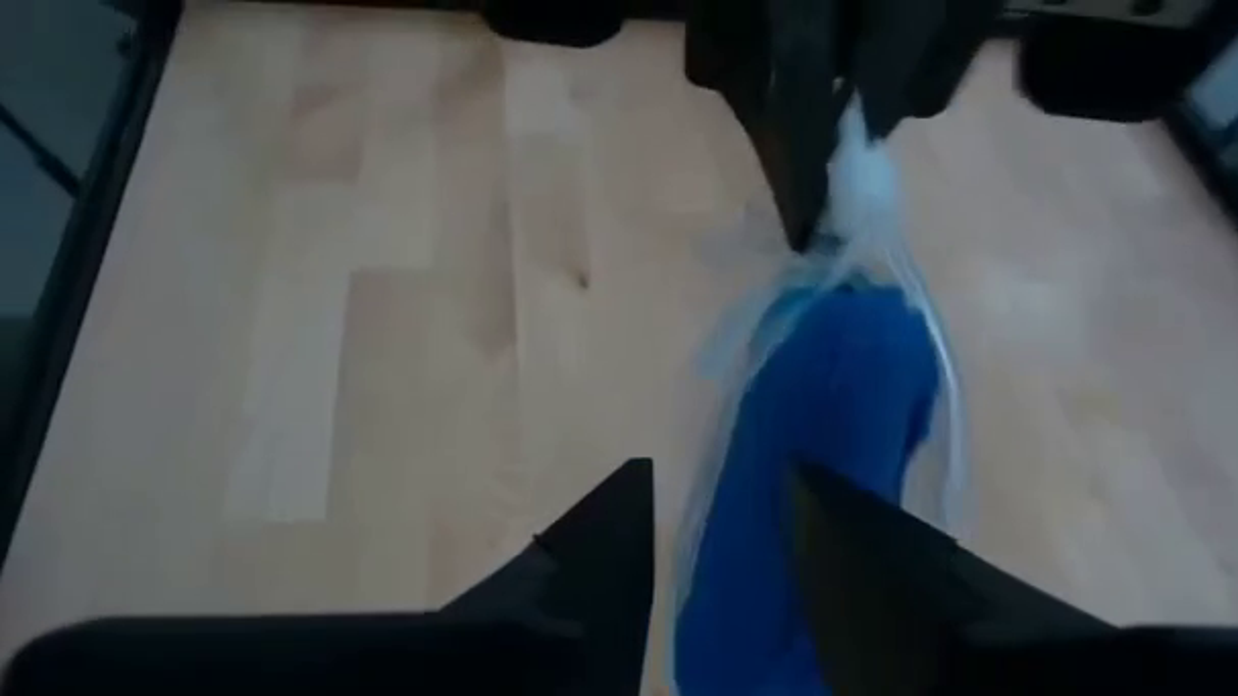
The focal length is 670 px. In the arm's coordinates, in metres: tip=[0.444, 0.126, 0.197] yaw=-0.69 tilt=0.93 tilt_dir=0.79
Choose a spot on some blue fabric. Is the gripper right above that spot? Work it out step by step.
Blue fabric: at (837, 405)
Going straight down, the gripper lands at: (626, 667)
Error right in the image ≈ 0.018 m
Error up in the image ≈ 0.012 m
Image right, in the arm's axes = (cos(yaw), sin(yaw)) = (cos(-0.69), sin(-0.69)) = (0.771, -0.637)
Image up, in the arm's axes = (-sin(yaw), cos(yaw)) = (0.637, 0.771)
Move = error right × image right + error up × image up = 0.018 × (0.771, -0.637) + 0.012 × (0.637, 0.771) = (0.022, -0.002) m
Target = tip + move = (0.444, 0.126) + (0.022, -0.002) = (0.466, 0.124) m
Length of the move = √(0.022² + (-0.002)²) = 0.022 m
Lined up (within 0.02 m)? 0.022 ≥ 0.02, so no
